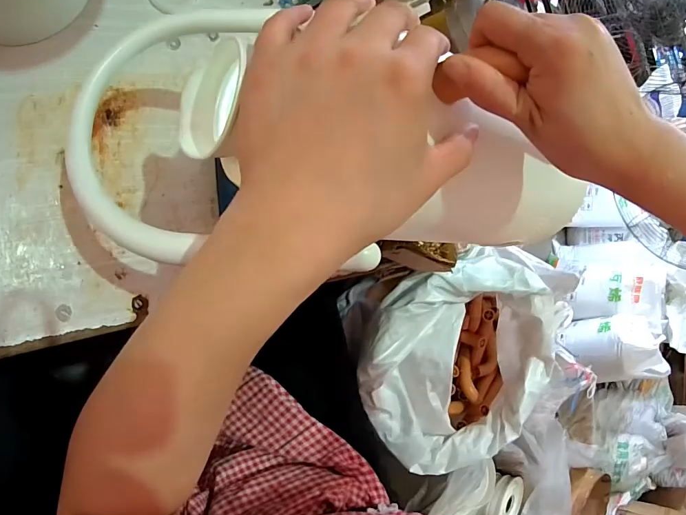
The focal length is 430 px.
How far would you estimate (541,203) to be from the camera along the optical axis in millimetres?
373

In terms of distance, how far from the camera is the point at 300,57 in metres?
0.177

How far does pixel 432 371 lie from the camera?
630 mm

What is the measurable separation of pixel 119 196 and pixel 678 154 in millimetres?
393

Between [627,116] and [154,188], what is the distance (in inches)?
13.76

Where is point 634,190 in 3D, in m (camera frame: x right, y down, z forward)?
(0.159, -0.040, 0.192)

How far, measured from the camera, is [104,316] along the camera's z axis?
297 mm

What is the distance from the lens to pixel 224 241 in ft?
0.595

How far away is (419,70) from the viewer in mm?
171

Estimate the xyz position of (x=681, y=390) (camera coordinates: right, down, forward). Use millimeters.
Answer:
(3093, 1187, 2835)

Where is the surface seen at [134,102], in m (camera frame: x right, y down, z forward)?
(-0.188, -0.139, 0.329)

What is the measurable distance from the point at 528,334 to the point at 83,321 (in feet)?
2.246

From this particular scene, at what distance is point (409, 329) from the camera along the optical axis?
1.984 ft

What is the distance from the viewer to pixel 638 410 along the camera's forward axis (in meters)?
2.515

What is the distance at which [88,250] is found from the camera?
0.973ft

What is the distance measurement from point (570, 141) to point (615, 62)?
0.054 meters

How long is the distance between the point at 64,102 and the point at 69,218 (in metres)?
0.097
